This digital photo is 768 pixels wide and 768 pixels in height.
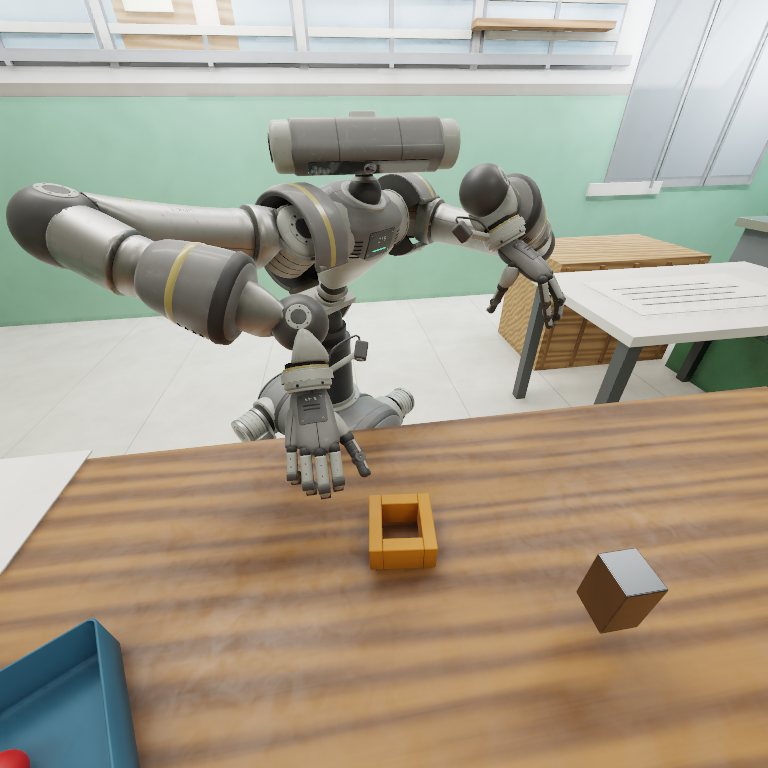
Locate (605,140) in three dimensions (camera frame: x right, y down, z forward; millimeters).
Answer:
(1830, -2012, 2951)

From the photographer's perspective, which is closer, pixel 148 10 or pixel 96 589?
pixel 96 589

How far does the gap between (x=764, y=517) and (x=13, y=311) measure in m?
4.570

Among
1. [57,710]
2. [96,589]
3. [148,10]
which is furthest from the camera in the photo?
[148,10]

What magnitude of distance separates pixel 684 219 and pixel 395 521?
4.411 m

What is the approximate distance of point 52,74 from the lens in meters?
2.283

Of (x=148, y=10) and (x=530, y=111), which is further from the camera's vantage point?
(x=530, y=111)

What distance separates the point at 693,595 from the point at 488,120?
326.4 cm

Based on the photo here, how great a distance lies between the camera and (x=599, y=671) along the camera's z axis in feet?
1.423

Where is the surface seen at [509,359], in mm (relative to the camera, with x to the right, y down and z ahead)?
(880, -172, 2505)

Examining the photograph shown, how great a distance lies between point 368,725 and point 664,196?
173.54 inches

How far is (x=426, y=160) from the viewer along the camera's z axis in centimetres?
67.4

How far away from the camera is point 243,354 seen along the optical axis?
8.589 feet

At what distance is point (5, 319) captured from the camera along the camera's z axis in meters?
3.052

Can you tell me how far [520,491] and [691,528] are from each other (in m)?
0.269

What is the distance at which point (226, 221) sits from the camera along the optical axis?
0.553m

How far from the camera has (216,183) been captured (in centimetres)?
273.0

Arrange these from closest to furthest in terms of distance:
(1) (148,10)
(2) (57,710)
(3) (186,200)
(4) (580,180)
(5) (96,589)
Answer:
(2) (57,710), (5) (96,589), (1) (148,10), (3) (186,200), (4) (580,180)

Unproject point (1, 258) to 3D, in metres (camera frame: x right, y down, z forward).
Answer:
(-3.000, -0.984, 2.801)

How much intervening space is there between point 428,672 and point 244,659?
230 millimetres

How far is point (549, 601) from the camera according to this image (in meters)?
0.500

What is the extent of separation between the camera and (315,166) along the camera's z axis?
64.7 cm

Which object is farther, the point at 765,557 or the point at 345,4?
the point at 345,4
